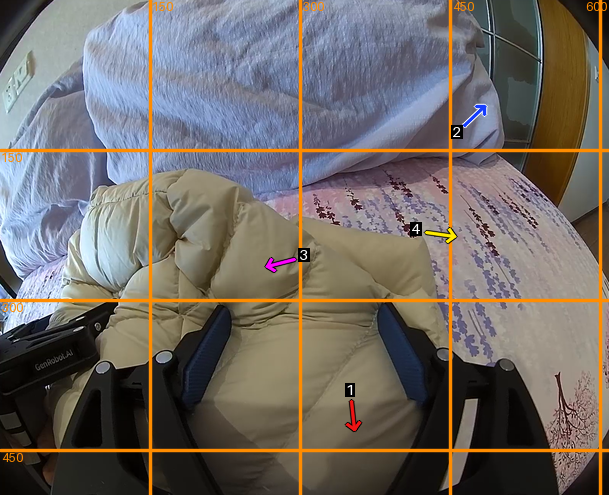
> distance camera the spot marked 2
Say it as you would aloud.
Twenty-two centimetres
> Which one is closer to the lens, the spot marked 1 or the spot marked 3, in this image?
The spot marked 1
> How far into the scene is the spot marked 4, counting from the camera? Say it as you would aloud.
Nineteen centimetres
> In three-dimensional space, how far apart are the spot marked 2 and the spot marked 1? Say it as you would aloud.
Thirty-nine centimetres
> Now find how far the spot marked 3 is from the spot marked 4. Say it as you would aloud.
Eighteen centimetres
